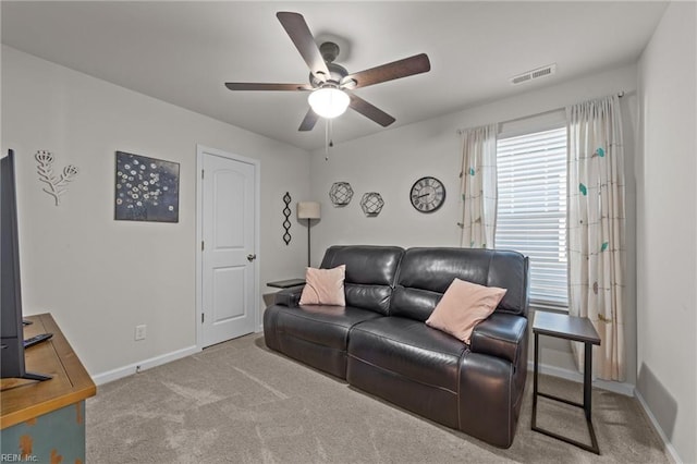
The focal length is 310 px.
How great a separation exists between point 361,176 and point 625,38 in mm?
2709

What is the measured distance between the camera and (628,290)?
7.69ft

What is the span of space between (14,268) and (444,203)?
3.20 m

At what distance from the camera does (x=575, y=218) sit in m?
2.51

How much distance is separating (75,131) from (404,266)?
3044 mm

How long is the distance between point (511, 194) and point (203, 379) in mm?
3237

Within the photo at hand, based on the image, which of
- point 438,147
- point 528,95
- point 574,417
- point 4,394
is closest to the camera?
point 4,394

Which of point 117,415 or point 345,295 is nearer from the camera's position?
point 117,415

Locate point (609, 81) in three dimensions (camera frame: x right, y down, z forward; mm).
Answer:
(2068, -1196, 2426)

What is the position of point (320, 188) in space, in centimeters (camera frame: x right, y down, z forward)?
(-41, -64, 455)

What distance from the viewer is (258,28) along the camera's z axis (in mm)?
1930

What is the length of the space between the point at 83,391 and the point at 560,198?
325 centimetres

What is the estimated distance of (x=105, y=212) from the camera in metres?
2.58

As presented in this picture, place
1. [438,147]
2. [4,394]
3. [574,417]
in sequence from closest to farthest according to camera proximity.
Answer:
[4,394] < [574,417] < [438,147]

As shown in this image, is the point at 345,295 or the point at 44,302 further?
the point at 345,295

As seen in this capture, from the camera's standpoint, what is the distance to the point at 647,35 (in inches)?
78.2

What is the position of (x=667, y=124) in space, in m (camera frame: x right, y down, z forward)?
(1.88, -0.63, 1.81)

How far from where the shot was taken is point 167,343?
9.82 ft

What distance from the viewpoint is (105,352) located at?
2.57 metres

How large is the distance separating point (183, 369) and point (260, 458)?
58.9 inches

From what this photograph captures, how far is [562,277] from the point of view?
2658 millimetres

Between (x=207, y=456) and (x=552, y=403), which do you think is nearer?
(x=207, y=456)

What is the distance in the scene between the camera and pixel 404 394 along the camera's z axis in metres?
2.10
